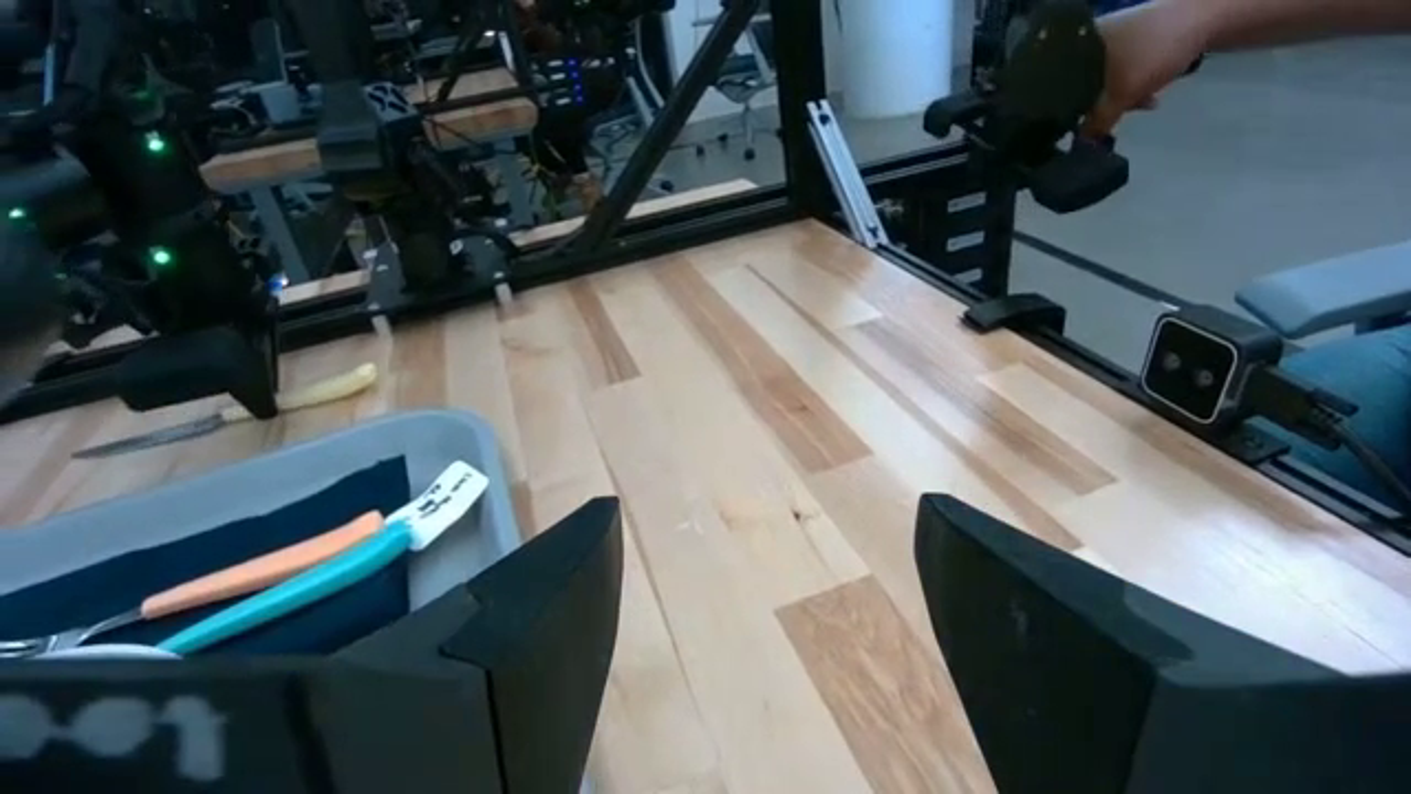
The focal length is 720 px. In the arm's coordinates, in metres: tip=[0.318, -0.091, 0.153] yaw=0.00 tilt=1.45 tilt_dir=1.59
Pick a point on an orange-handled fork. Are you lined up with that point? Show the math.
Orange-handled fork: at (261, 572)
Going straight down, the gripper lands: below the image
Offset right in the image ≈ -0.246 m
Offset up in the image ≈ 0.175 m
Image right, in the arm's axes = (cos(yaw), sin(yaw)) = (cos(0.00), sin(0.00)) = (1.000, 0.000)
Image up, in the arm's axes = (-sin(yaw), cos(yaw)) = (0.000, 1.000)
Move = offset right × image right + offset up × image up = -0.246 × (1.000, 0.000) + 0.175 × (0.000, 1.000) = (-0.246, 0.175) m
Target = tip + move = (0.318, -0.091) + (-0.246, 0.175) = (0.072, 0.084) m
Length of the move = √((-0.246)² + 0.175²) = 0.302 m
Lined up (within 0.02 m)? 0.302 ≥ 0.02, so no
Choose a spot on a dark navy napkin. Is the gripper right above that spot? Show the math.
Dark navy napkin: at (100, 592)
Going straight down, the gripper lands: below the image
Offset right in the image ≈ -0.342 m
Offset up in the image ≈ 0.186 m
Image right, in the arm's axes = (cos(yaw), sin(yaw)) = (cos(0.00), sin(0.00)) = (1.000, 0.000)
Image up, in the arm's axes = (-sin(yaw), cos(yaw)) = (0.000, 1.000)
Move = offset right × image right + offset up × image up = -0.342 × (1.000, 0.000) + 0.186 × (0.000, 1.000) = (-0.342, 0.186) m
Target = tip + move = (0.318, -0.091) + (-0.342, 0.186) = (-0.024, 0.095) m
Length of the move = √((-0.342)² + 0.186²) = 0.389 m
Lined up (within 0.02 m)? 0.389 ≥ 0.02, so no
